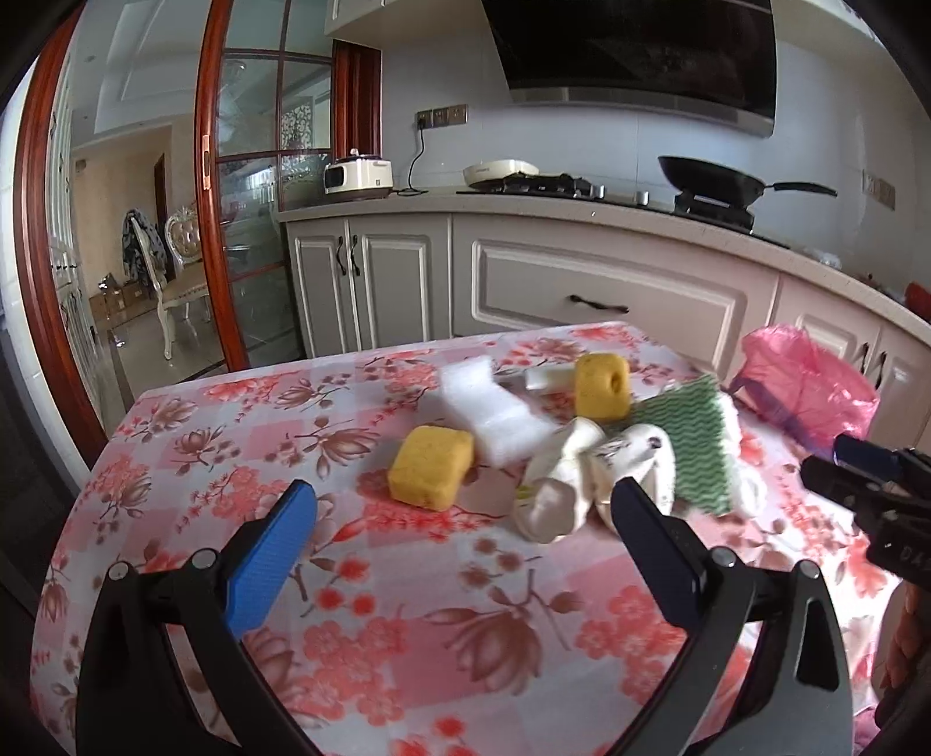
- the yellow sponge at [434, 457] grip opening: 2.0 inches.
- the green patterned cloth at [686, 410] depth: 10.0 inches.
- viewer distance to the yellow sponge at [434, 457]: 9.9 inches.
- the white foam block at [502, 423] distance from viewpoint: 10.8 inches.
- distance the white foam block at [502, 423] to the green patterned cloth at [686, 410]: 6.1 inches.
